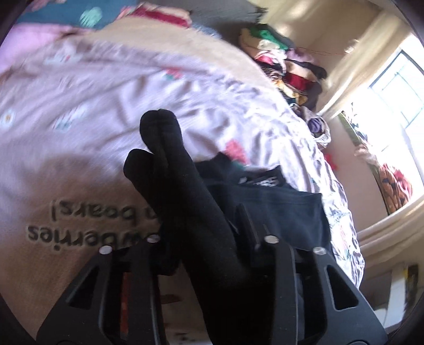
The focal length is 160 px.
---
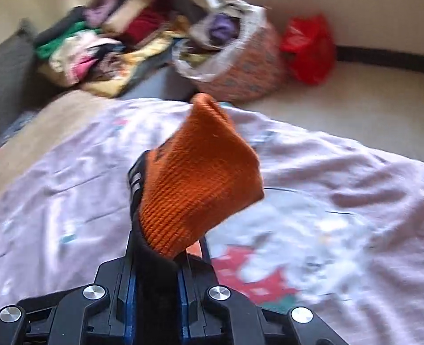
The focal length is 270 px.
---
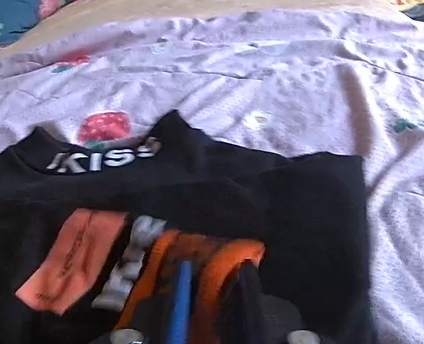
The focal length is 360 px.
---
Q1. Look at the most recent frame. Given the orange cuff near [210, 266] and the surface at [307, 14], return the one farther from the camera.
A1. The more distant is the surface at [307, 14].

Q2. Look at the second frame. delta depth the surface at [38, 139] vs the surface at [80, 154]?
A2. 0.387 metres.

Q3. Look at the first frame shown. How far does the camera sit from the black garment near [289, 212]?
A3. 0.260 metres or so.

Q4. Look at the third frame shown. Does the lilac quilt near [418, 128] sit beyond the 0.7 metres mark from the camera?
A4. nope

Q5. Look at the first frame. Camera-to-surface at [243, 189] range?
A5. It's 0.224 metres away.

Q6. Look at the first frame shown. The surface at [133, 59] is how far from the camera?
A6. 0.279 metres, roughly.

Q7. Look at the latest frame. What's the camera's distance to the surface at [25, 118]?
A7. Roughly 0.356 metres from the viewpoint.

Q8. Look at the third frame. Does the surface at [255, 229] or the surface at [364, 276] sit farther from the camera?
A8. The more distant is the surface at [255, 229].

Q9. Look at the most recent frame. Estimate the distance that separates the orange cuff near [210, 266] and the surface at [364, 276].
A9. About 0.083 metres, straight-line.

